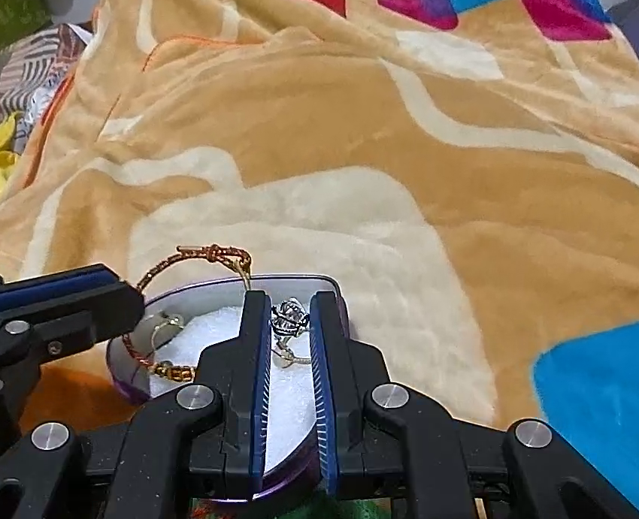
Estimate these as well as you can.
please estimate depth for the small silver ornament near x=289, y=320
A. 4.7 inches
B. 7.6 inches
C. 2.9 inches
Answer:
B. 7.6 inches
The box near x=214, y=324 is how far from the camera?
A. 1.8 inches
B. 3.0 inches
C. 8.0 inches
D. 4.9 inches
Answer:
C. 8.0 inches
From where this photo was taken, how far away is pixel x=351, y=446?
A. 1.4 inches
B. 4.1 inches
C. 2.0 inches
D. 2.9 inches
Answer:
D. 2.9 inches
